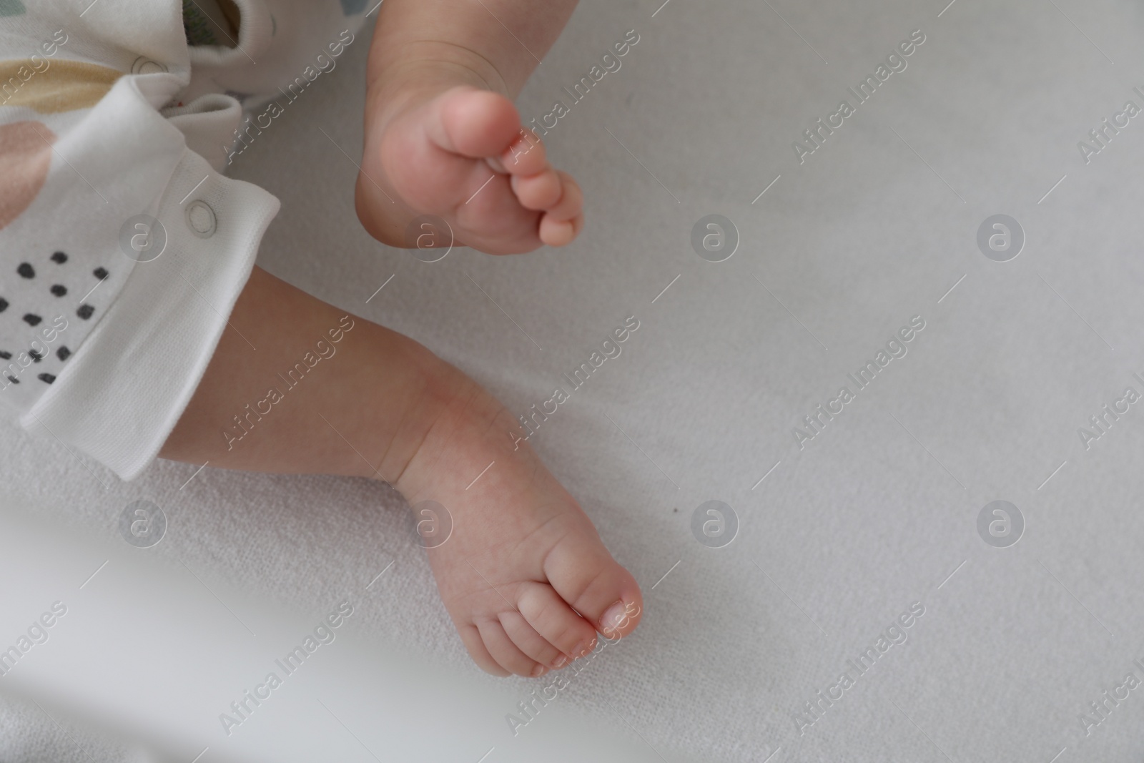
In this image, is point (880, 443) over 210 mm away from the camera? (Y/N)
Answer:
Y.
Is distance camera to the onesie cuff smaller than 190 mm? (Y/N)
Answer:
N.
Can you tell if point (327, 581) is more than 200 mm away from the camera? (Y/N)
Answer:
Y.
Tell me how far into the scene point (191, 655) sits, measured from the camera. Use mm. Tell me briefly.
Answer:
From where the picture was taken, point (191, 655) is about 349 mm away.
